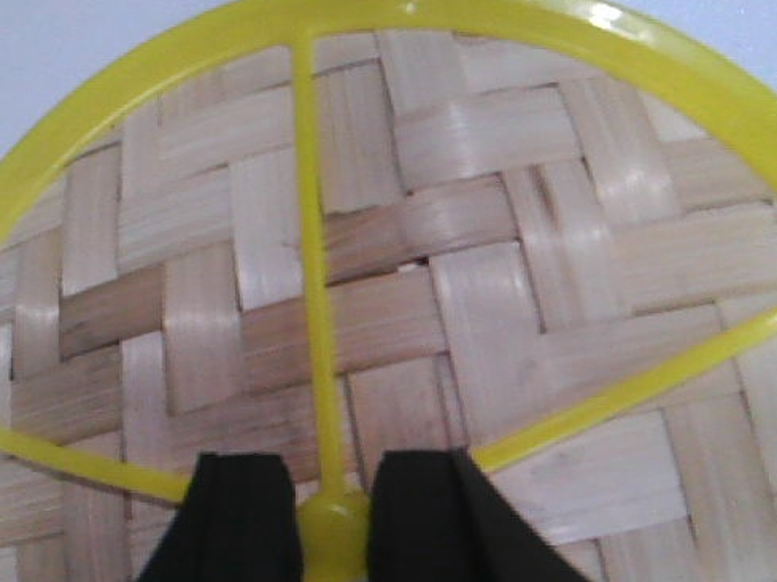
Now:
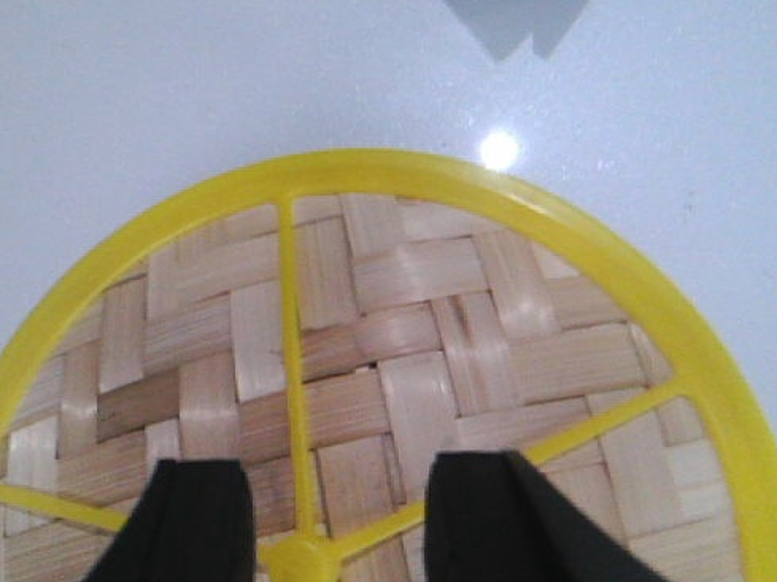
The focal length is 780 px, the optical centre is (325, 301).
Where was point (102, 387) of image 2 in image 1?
[66, 289]
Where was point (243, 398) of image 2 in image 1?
[248, 305]
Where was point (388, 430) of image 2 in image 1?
[444, 349]
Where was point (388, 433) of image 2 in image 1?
[444, 353]
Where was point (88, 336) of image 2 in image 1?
[47, 223]
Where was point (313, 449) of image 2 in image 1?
[342, 373]
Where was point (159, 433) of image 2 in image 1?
[139, 349]
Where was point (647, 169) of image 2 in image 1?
[742, 26]
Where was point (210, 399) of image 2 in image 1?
[204, 306]
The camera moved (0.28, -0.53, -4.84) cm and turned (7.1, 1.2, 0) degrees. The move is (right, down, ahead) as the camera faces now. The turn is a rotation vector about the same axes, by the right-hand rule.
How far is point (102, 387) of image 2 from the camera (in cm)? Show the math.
Match in image 1: (66, 289)
Lens distortion: small
Corrected for the turn = (66, 289) rotated by (-7.1, -1.2, 0) degrees = (46, 386)
Shift in x = 46 - 102 = -56 px
Pixels from centre = 46 - 325 = -279 px
Depth = (focal length * move right - pixels from centre * move ahead) / shift = (780 * 0.28 - (-279) * (-4.84)) / (-56) = (218.4 - 1350.36) / (-56) = -1131.96 / (-56) = 20.2 cm
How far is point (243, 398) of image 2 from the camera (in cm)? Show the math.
Match in image 1: (248, 305)
Lens distortion: small
Corrected for the turn = (248, 305) rotated by (-7.1, -1.2, 0) degrees = (231, 402)
Shift in x = 231 - 243 = -12 px
Pixels from centre = 231 - 325 = -94 px
Depth = (focal length * move right - pixels from centre * move ahead) / shift = (780 * 0.28 - (-94) * (-4.84)) / (-12) = (218.4 - 454.96) / (-12) = -236.56 / (-12) = 19.7 cm
